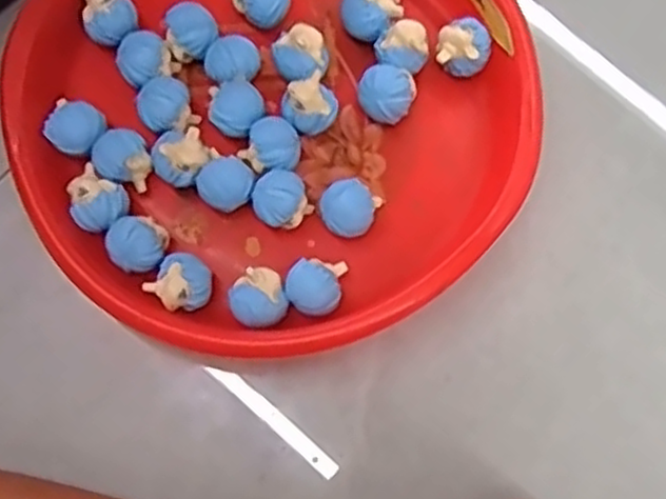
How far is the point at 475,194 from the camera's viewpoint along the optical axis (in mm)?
392

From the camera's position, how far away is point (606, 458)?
0.36 m

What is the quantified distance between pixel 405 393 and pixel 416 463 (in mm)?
35

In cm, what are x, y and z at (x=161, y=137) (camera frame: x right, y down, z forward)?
(-8.4, -5.3, 39.0)

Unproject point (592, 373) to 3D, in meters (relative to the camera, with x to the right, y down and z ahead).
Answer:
(0.130, 0.062, 0.369)

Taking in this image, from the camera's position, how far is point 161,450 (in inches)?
14.51

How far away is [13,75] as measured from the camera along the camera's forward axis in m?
0.39

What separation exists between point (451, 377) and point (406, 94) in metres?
0.14

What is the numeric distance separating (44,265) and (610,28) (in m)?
0.32

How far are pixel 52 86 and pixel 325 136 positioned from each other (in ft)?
0.46

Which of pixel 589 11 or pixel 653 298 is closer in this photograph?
pixel 653 298

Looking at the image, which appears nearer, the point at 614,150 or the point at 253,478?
the point at 253,478

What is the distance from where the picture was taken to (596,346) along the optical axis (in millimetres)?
373

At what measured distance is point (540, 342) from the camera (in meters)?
0.37

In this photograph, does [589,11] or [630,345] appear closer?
[630,345]

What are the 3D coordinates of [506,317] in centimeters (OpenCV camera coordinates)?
(8.8, 3.5, 37.9)

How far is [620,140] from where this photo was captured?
40.2 centimetres

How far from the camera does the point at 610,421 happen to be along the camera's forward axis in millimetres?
362

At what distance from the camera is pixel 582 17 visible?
1.373 feet

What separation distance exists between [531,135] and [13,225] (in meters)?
0.26

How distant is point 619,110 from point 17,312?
32.4 cm
